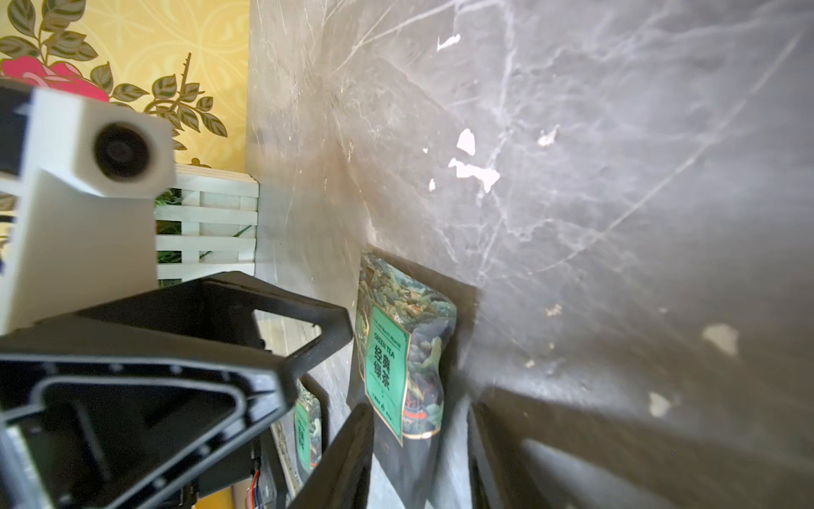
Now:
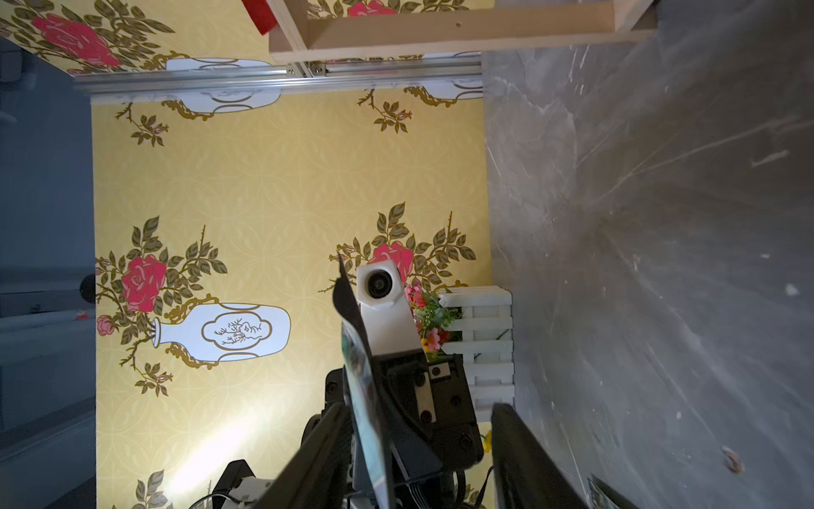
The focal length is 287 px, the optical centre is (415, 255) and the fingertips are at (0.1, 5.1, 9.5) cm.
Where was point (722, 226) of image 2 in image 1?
[408, 115]
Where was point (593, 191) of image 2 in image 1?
[332, 61]
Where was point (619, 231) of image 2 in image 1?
[344, 114]
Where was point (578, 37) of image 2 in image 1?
out of view
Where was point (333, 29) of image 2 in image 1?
out of view
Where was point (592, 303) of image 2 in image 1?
[316, 196]
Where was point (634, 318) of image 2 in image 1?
[340, 212]
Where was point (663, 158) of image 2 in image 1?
[386, 26]
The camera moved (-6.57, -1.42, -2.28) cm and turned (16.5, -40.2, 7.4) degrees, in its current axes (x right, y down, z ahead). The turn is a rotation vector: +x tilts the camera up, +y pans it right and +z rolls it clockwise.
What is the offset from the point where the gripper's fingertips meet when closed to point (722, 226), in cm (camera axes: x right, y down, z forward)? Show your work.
Same point in image 1: (408, 115)
Lens distortion: small
Without the rotation = (408, 115) rotated by (-16.5, 40.2, -7.4) degrees = (616, 177)
Parallax in x = 616 − 722 = -106 px
Pixels from centre = 616 − 415 = 201 px
Depth = (focal length × move right − pixels from centre × move ahead) / parallax = (287 × (-6.57) − 201 × (-2.28)) / (-106) = (-1885.59 − (-458.28)) / (-106) = -1427.31 / (-106) = 13.5 cm
Right of the camera = (x − centre x) × depth / focal length = (722 − 415) × 13.5 / 287 = 14.4 cm
Down from the camera = (y − centre y) × depth / focal length = (226 − 255) × 13.5 / 287 = -1.4 cm
Offset = (right, down, depth) − fingertips = (14.4, -1.4, 13.5) − (0.1, 5.1, 9.5) = (14.3, -6.5, 4.0) cm
Between the fingers? no
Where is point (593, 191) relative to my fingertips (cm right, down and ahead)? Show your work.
Same point in image 1: (332, 61)
Lens distortion: small
Without the rotation = (332, 61) rotated by (-16.5, 40.2, -7.4) degrees = (523, 161)
Parallax in x = 523 − 593 = -70 px
Pixels from centre = 523 − 415 = 108 px
Depth = (focal length × move right − pixels from centre × move ahead) / parallax = (287 × (-6.57) − 108 × (-2.28)) / (-70) = (-1885.59 − (-246.24)) / (-70) = -1639.35 / (-70) = 23.4 cm
Right of the camera ≈ 14.5 cm
Down from the camera ≈ -4.9 cm
Offset = (right, down, depth) − fingertips = (14.5, -4.9, 23.4) − (0.1, 5.1, 9.5) = (14.4, -10.0, 13.9) cm
Between the fingers? no
